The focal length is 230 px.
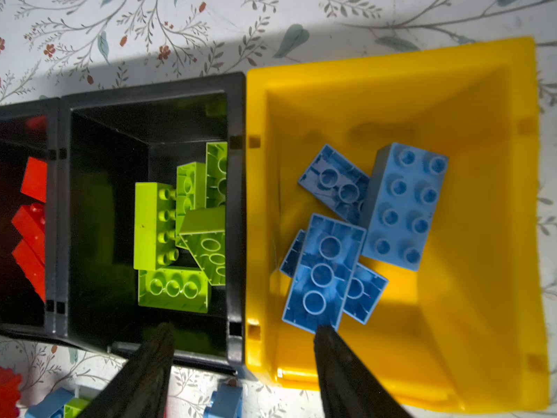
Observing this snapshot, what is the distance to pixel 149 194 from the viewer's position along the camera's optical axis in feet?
0.555

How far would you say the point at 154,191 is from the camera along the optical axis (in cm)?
16.9

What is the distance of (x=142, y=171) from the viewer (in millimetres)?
195

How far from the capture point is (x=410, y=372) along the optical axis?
0.501 feet

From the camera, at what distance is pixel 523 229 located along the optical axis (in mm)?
110

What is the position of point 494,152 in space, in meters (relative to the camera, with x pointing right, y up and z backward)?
(0.093, 0.023, -0.117)

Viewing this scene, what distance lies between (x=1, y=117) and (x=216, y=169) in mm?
149

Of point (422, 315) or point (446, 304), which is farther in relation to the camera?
point (422, 315)

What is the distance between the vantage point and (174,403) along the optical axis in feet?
0.659

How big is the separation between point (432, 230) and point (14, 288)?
1.117 ft

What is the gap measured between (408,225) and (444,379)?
8.6 centimetres

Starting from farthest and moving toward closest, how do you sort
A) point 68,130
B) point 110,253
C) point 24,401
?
point 24,401, point 110,253, point 68,130

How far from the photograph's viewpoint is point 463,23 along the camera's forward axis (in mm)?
187

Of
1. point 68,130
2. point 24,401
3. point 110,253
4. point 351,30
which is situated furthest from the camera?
point 24,401

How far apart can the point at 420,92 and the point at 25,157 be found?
12.34 inches

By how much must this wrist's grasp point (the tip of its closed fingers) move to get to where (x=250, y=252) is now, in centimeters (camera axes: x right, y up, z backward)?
(-0.2, 2.9, -2.2)

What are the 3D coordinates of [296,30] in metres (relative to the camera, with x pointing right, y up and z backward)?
(0.014, 0.138, -0.196)

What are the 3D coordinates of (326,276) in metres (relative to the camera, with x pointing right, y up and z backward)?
(0.028, -0.037, -0.147)

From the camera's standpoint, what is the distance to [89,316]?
0.143 meters

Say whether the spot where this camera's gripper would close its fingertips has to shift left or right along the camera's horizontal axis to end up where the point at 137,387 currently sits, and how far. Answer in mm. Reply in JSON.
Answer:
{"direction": "left", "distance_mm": 27}

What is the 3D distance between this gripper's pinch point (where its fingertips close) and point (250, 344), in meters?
0.025

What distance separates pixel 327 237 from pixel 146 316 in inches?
6.51

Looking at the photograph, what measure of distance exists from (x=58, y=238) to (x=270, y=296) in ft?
0.441

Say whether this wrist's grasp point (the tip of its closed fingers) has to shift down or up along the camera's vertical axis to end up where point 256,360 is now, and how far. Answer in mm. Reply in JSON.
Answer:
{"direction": "down", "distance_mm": 21}

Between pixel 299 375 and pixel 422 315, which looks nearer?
pixel 299 375

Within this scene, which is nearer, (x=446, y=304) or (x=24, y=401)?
(x=446, y=304)

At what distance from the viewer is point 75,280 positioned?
0.133 m
